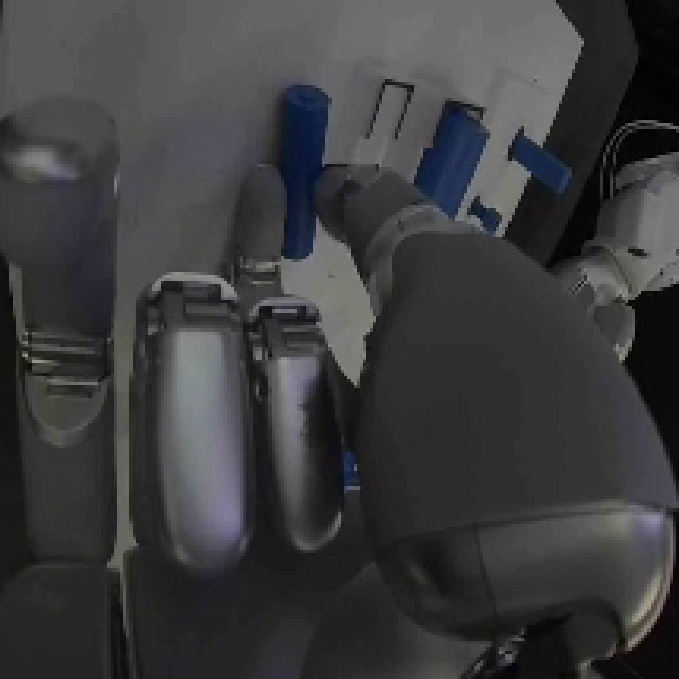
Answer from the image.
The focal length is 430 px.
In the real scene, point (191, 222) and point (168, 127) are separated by 0.029m, point to point.
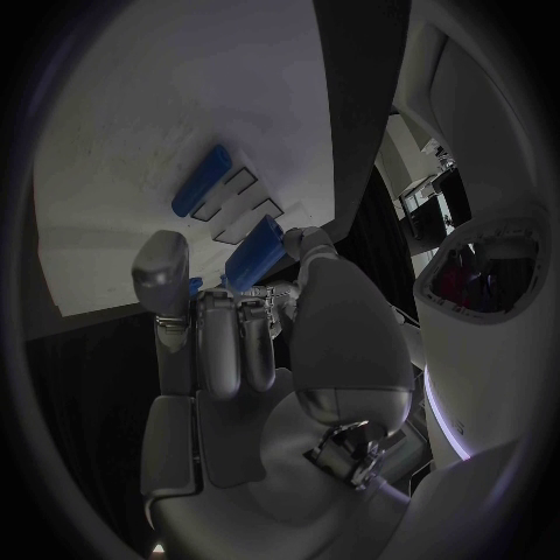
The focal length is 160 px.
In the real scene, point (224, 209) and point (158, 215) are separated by 0.058m, point to point.
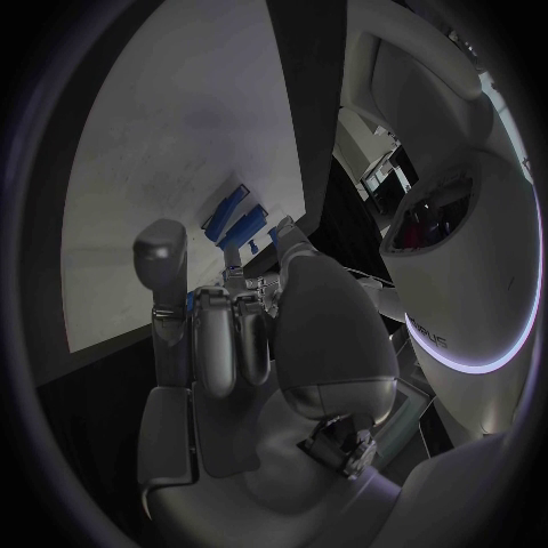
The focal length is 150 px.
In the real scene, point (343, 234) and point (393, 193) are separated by 0.612m, point to point.
